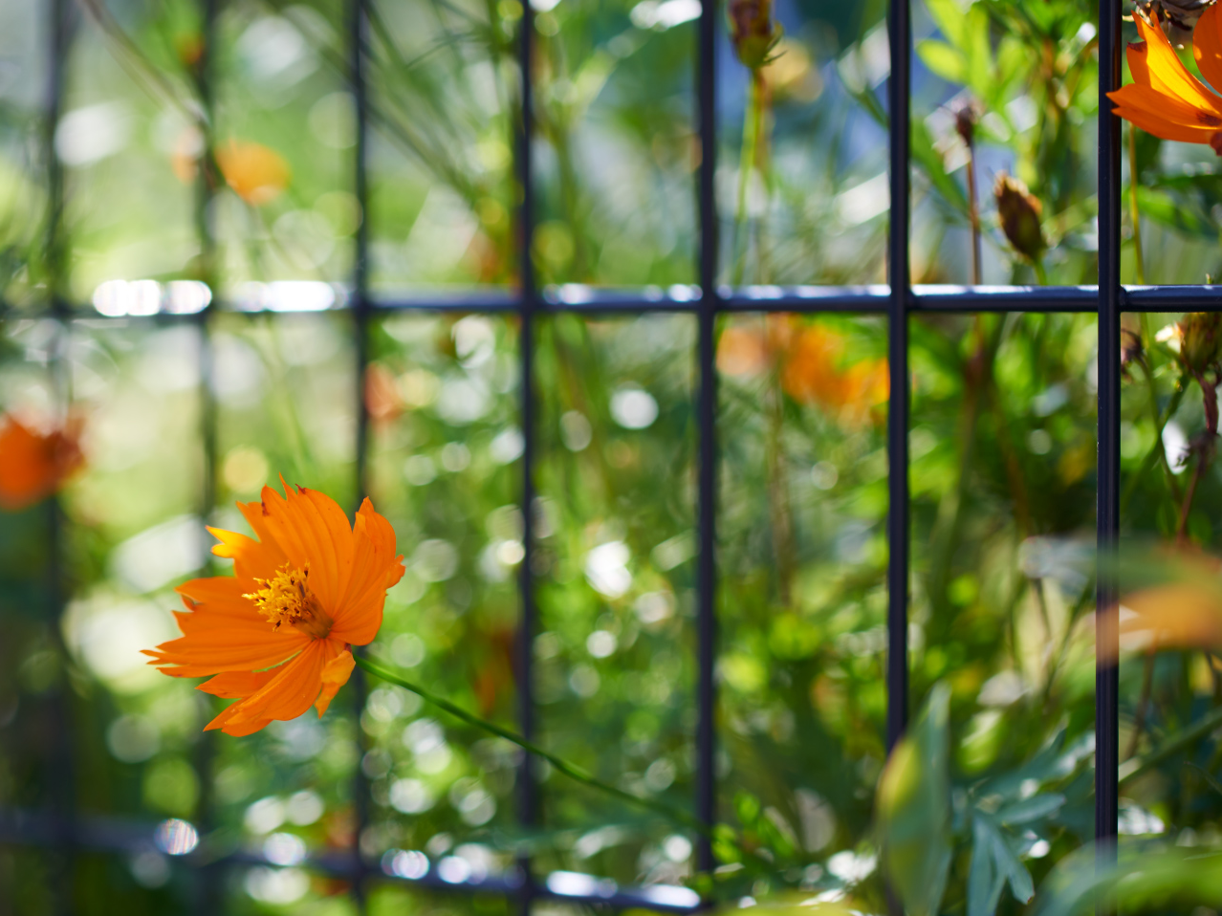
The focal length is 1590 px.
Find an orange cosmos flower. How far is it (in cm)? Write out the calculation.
Position in the image: (285, 609)
Edge pixels: (206, 728), (369, 500)
Size in pixels = sqrt((369 - 206)^2 + (728 - 500)^2) = 280 px
Real size: about 5.9 cm
Distance from the camera = focal length * real size / size in pixels = 1590 * 5.9 / 280 = 33.5 cm
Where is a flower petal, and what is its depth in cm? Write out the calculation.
Position in the image: (367, 577)
Edge pixels: (357, 643), (371, 502)
Size in pixels = sqrt((371 - 357)^2 + (643 - 502)^2) = 142 px
Real size: about 2.9 cm
Distance from the camera = focal length * real size / size in pixels = 1590 * 2.9 / 142 = 32.5 cm
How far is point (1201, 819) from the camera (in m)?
0.415
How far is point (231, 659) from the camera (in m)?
0.336
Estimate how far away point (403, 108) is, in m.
0.504
